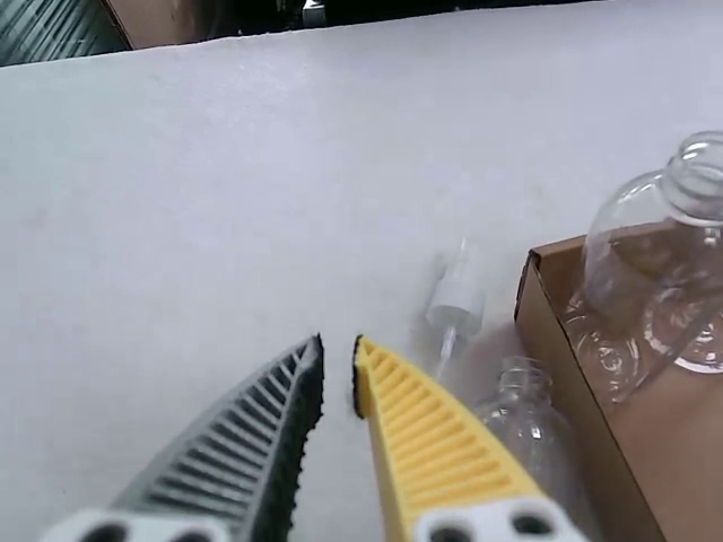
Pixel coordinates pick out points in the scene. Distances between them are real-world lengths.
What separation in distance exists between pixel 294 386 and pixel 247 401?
0.010 m

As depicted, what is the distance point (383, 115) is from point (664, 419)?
0.739 ft

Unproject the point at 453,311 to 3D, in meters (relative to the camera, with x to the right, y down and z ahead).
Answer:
(0.038, 0.016, 0.210)

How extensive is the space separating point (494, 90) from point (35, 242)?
0.960ft

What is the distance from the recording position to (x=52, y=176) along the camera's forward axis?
0.338 metres

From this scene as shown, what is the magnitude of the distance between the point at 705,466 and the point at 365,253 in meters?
0.163

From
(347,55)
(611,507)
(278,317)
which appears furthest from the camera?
(347,55)

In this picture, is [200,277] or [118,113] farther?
[118,113]

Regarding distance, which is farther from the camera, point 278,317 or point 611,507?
point 278,317

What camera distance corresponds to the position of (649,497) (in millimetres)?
175

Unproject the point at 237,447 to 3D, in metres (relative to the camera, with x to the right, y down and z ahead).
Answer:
(-0.022, 0.031, 0.090)

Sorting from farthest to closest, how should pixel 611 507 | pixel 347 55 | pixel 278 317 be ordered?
pixel 347 55, pixel 278 317, pixel 611 507

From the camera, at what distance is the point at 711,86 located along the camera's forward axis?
290 millimetres

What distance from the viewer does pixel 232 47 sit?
0.399 meters

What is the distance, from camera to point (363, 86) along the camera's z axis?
343 millimetres

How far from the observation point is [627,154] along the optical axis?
0.270 meters

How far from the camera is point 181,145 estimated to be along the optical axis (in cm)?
33.5

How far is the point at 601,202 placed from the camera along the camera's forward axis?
0.832 feet

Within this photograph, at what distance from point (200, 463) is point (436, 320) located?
15.0cm

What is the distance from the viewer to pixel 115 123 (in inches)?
14.26

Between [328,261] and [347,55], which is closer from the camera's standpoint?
[328,261]

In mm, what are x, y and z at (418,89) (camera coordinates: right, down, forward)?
(36, -119, 332)

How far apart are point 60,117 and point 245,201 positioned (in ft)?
0.632
